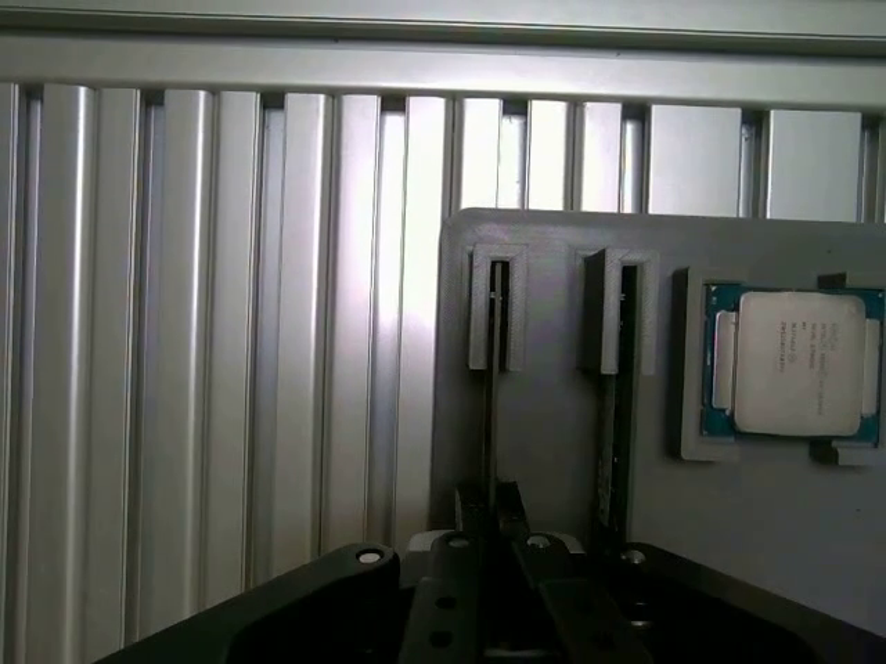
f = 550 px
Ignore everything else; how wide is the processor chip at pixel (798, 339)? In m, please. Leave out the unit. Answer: 0.038
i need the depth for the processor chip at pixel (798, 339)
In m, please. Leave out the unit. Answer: 0.157
